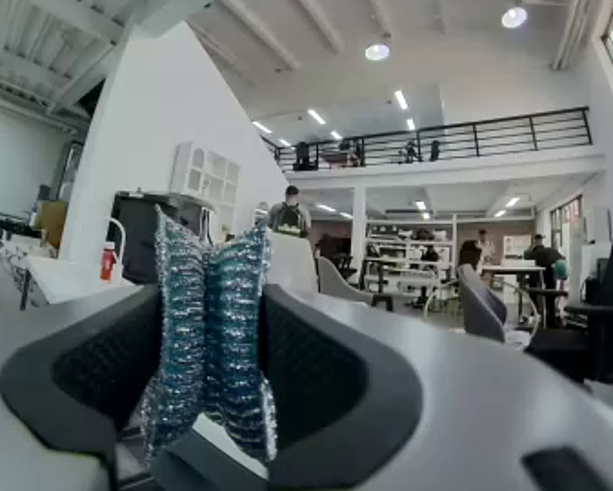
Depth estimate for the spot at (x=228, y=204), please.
~11.7 feet.
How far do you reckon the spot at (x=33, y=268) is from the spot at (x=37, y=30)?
~8.8 feet.
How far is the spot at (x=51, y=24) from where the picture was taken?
~4.1 feet.
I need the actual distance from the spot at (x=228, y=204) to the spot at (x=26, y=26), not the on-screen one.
~10.9 feet.
